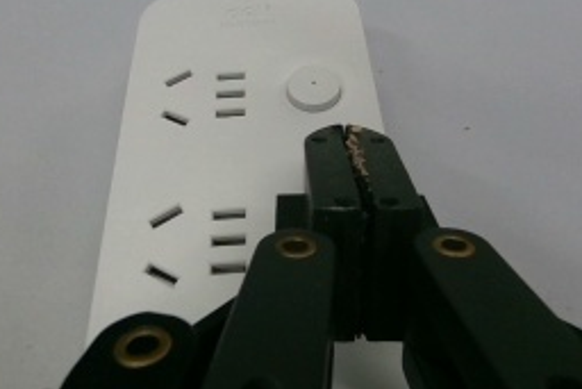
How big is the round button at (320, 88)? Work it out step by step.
True span ≈ 1.3 cm
Opposite edges: (287, 88), (339, 88)
Span in pixels = 339 - 287 = 52 px
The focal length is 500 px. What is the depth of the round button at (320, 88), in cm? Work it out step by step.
Distance from the camera = focal length × true span / span in pixels = 500 × 1.3 / 52 = 12.5 cm
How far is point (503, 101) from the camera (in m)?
0.167
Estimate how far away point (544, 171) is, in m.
0.151
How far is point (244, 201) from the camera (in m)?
0.112
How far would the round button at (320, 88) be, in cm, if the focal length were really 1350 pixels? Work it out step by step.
Distance from the camera = focal length × true span / span in pixels = 1350 × 1.3 / 52 = 33.8 cm
